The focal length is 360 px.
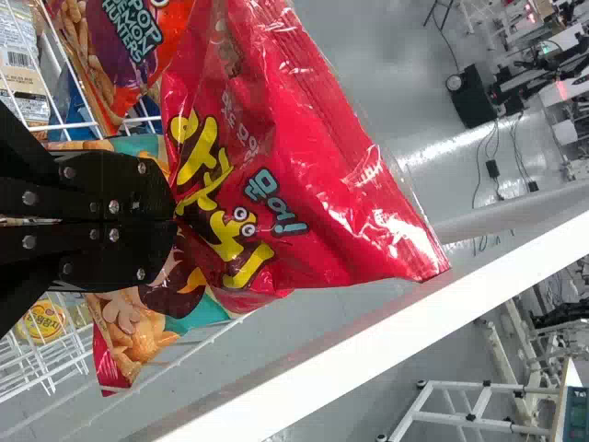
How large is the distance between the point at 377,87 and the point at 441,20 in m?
1.77

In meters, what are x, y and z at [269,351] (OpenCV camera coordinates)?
(-0.125, 0.566, 1.544)

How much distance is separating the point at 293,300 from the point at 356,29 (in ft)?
7.65

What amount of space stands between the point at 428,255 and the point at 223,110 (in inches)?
4.07

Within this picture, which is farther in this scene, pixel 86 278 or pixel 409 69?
pixel 409 69

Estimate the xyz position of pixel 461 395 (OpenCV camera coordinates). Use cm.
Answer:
(104.6, 113.8, 230.9)

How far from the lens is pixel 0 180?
0.09 metres

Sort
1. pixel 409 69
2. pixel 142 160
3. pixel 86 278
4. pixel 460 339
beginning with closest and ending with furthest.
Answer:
pixel 86 278, pixel 142 160, pixel 460 339, pixel 409 69

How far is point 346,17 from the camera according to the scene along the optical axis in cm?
286.3

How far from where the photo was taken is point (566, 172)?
5370 millimetres

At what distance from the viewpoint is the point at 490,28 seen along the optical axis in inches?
187.45

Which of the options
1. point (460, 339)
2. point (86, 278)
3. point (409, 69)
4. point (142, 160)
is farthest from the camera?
point (409, 69)

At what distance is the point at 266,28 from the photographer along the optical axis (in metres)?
0.14

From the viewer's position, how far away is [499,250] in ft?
0.45

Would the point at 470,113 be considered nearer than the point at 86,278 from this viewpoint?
No

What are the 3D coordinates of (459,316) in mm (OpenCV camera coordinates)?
(56, 34, 124)

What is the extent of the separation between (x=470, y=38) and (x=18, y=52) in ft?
16.14

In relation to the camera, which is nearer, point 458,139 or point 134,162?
point 134,162

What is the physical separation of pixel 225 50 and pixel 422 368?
2.40 m

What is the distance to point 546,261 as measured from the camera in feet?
0.44

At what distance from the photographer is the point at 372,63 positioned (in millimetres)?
2920

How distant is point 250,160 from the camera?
0.14m

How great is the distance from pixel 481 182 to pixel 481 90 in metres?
0.88
